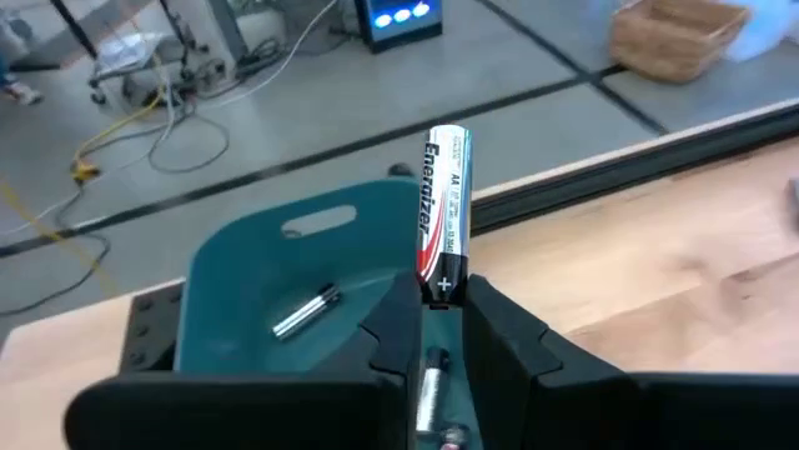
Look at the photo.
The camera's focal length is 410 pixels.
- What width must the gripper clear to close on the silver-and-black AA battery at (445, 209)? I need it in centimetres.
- Approx. 1.3 cm.
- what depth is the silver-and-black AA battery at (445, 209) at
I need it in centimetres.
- Approx. 10.9 cm.
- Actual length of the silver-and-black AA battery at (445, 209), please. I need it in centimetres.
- Approx. 5.0 cm.
